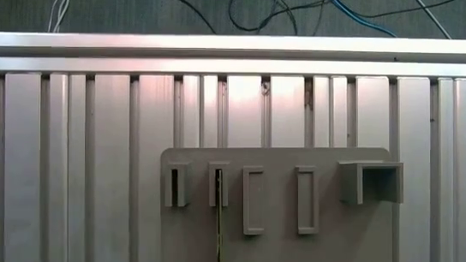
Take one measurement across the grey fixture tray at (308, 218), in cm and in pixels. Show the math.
Real size ≈ 20.6 cm
Edges: (163, 258), (393, 256)
Apparent size = sqrt((393 - 163)^2 + (258 - 256)^2) = 230 px
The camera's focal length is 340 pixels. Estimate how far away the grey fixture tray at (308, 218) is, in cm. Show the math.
Depth = focal length * real size / apparent size = 340 * 20.6 / 230 = 30.5 cm
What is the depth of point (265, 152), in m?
0.301
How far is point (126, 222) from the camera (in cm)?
30.4
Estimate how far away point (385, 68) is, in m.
0.314
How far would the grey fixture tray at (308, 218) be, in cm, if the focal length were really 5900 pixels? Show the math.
Depth = focal length * real size / apparent size = 5900 * 20.6 / 230 = 528.4 cm
